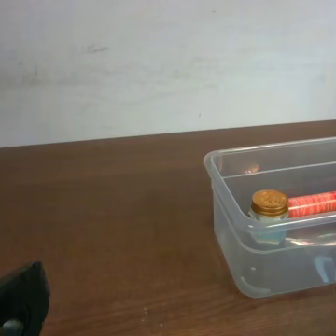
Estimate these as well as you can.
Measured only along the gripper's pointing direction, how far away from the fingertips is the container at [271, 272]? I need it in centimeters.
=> I'd say 12.3 cm.
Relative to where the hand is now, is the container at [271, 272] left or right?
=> Pretty sure it's right.
